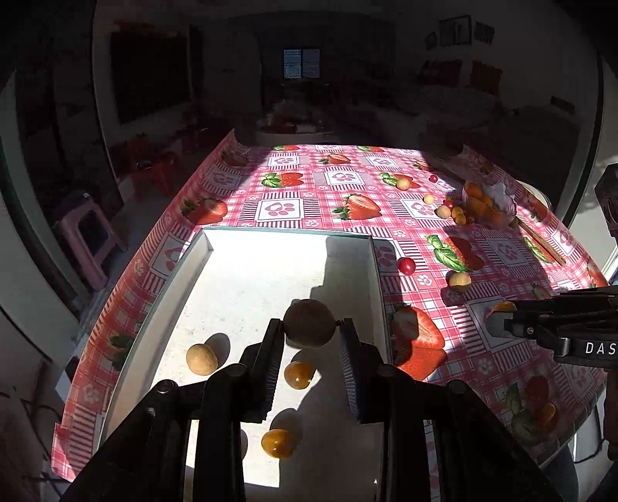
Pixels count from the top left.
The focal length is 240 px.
camera-to-spot at pixel (x=323, y=137) distance (meters):
1.58
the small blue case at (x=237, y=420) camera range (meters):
Not in the image
round brown fruit (x, y):
(x=309, y=323)
the spot at pixel (x=191, y=104) distance to camera (meters):
2.51
